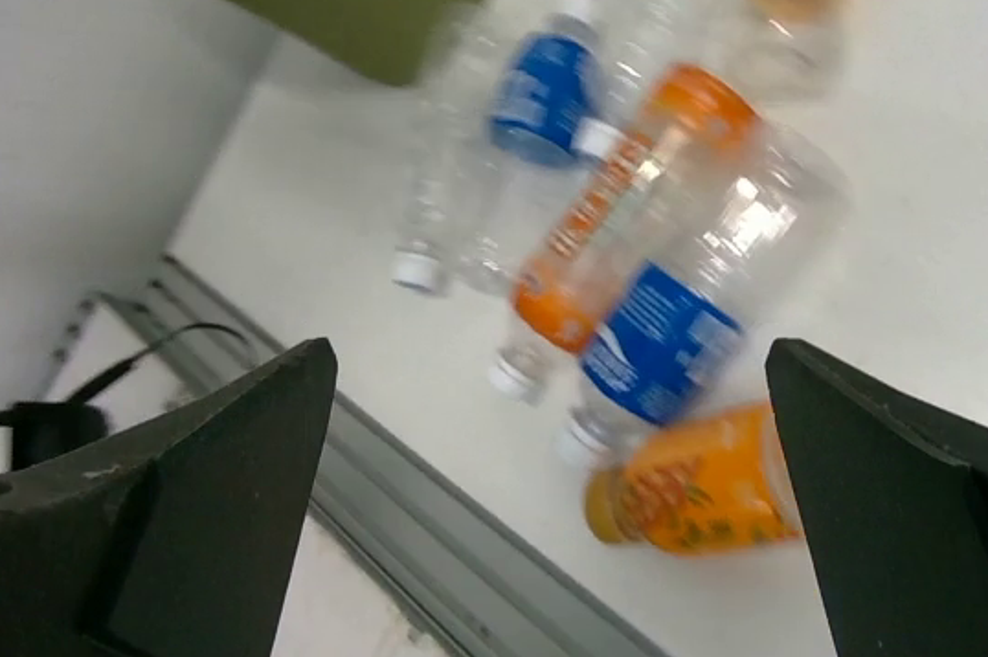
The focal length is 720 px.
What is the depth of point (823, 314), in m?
0.381
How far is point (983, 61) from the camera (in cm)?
38.1
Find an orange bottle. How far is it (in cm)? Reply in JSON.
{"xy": [693, 122], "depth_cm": 39.6}
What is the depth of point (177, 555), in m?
0.089
